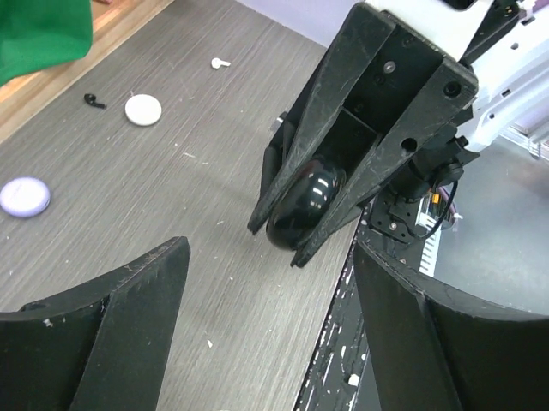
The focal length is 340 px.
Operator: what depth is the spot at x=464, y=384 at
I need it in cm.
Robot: 6.6cm
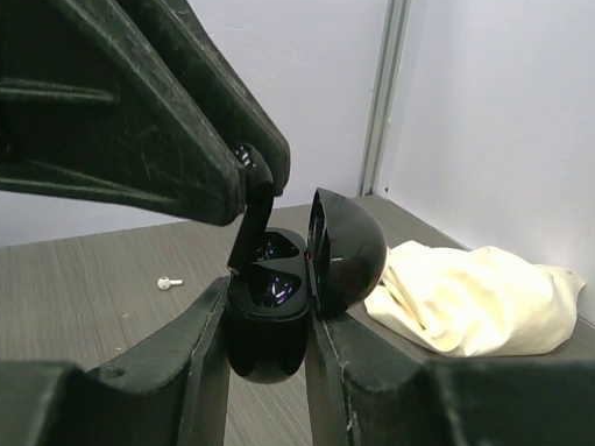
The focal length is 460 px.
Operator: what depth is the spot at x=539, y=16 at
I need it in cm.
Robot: 63.5cm
